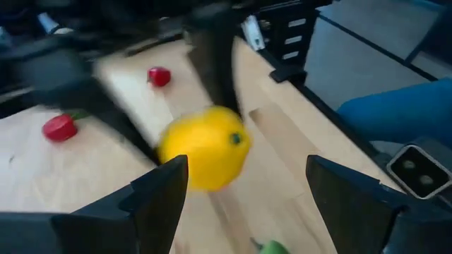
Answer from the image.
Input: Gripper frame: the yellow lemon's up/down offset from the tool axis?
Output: Up by 12mm.
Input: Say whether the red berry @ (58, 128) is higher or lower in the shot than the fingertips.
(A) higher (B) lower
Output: A
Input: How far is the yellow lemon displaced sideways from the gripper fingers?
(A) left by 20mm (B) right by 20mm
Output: A
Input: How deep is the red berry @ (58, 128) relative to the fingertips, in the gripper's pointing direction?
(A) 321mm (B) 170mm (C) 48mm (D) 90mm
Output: B
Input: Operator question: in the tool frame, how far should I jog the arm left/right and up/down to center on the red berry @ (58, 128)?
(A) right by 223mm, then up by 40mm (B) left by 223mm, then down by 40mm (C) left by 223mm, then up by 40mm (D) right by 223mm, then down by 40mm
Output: B
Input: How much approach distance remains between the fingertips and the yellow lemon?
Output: 13mm.
